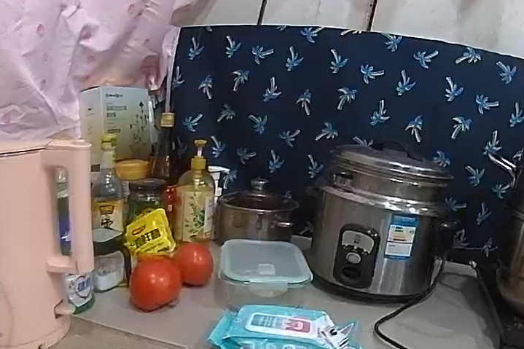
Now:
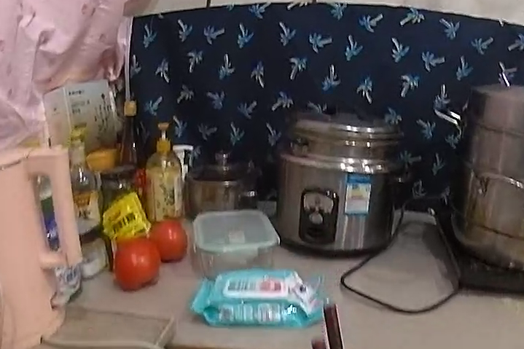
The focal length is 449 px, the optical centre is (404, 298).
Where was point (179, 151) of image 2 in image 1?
[214, 172]
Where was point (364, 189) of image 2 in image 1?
[407, 231]
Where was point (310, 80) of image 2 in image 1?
[357, 113]
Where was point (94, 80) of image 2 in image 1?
[134, 86]
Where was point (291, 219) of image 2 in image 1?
[327, 256]
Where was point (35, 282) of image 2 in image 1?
[39, 284]
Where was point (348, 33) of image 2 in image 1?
[401, 67]
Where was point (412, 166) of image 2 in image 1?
[457, 213]
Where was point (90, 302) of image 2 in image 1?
[99, 318]
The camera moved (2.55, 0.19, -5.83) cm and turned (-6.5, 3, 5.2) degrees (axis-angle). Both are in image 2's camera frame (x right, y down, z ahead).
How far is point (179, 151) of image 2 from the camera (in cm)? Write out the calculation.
Match in image 1: (214, 172)
Lens distortion: too large to triangulate
Estimated depth ≈ 92.9 cm
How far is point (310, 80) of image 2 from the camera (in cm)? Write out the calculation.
Match in image 1: (357, 113)
Lens distortion: too large to triangulate
Estimated depth ≈ 94.6 cm
